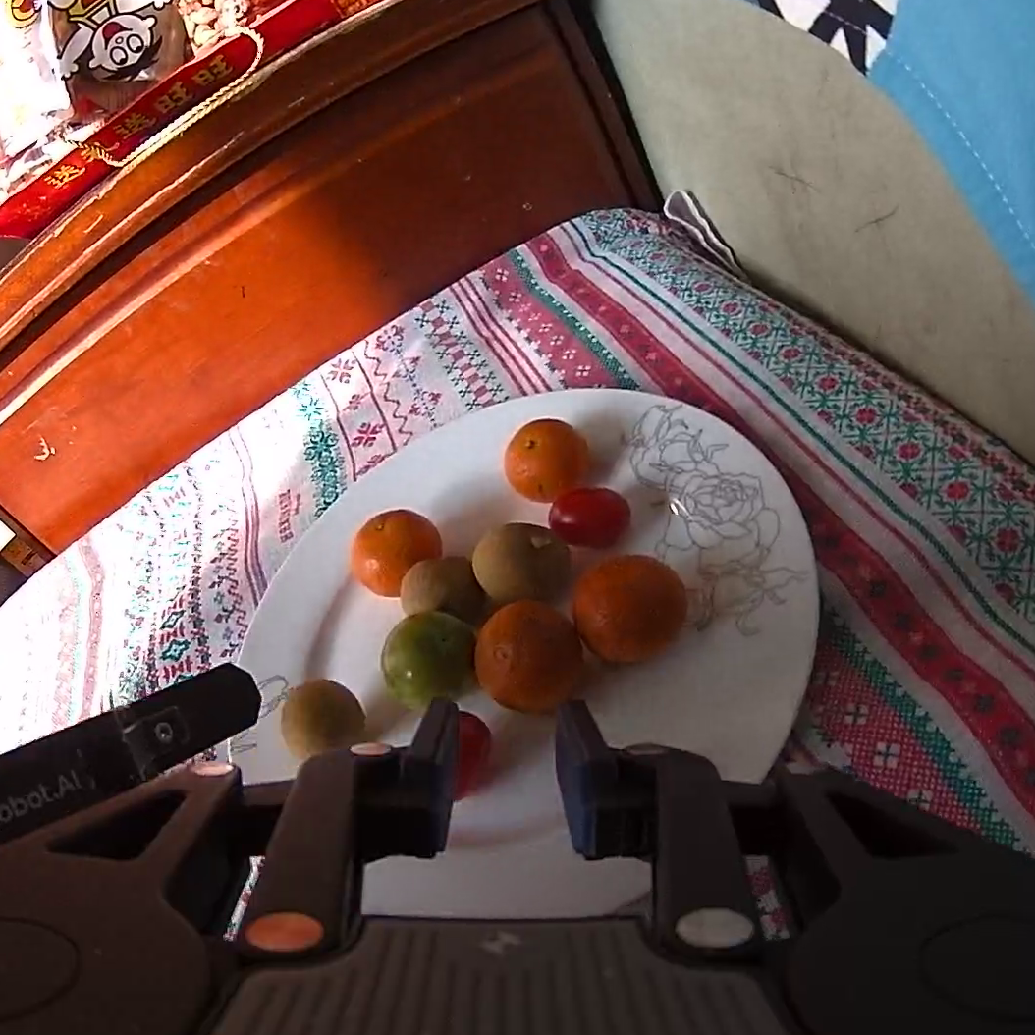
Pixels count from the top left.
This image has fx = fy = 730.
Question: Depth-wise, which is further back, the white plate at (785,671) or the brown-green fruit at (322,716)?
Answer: the brown-green fruit

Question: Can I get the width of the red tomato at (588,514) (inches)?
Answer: 1 inch

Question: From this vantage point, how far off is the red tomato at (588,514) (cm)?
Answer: 23 centimeters

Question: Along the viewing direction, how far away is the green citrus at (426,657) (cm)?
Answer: 21 centimeters

